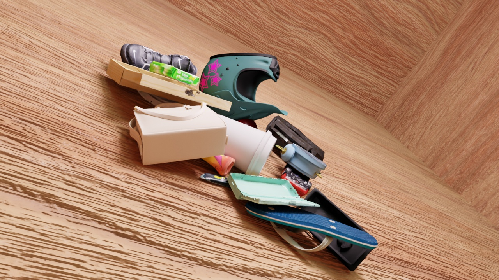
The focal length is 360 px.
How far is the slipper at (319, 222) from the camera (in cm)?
78.5
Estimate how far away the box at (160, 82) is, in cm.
93.5
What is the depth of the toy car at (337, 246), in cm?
86.1
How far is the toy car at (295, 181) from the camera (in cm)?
101.1
